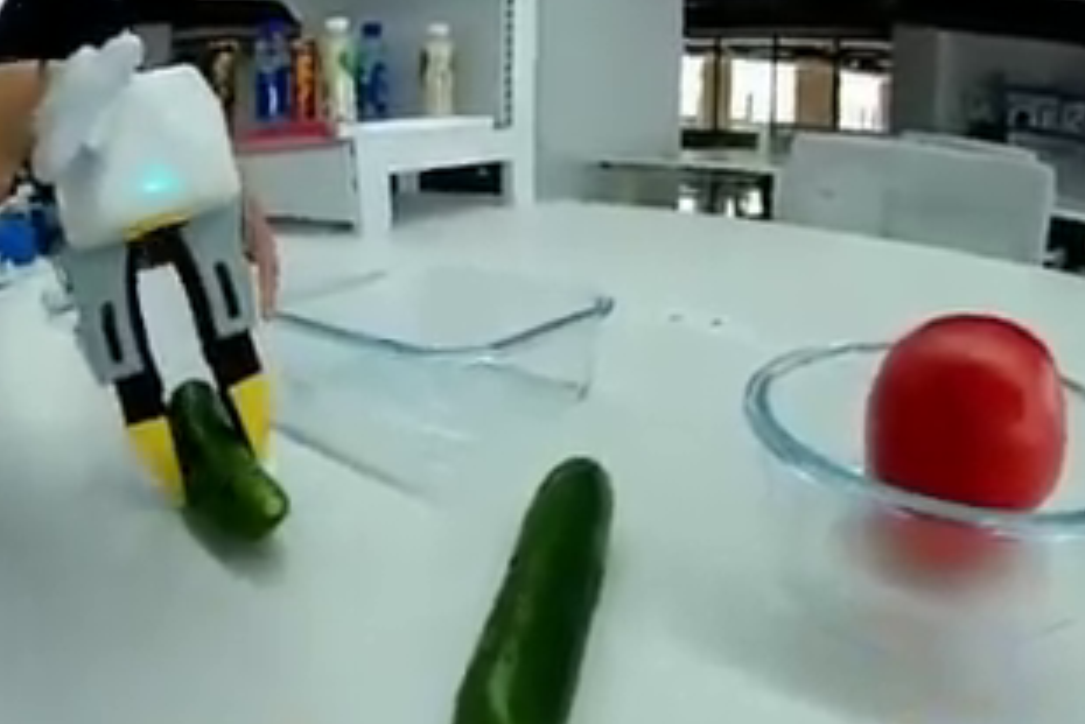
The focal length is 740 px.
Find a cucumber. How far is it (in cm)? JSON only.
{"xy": [512, 711], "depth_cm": 17.3}
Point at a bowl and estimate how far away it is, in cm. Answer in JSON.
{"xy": [915, 578], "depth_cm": 26.7}
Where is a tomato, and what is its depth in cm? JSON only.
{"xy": [971, 403], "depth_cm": 19.5}
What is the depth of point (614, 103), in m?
3.091
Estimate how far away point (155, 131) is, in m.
0.215
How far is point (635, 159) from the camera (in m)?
3.187
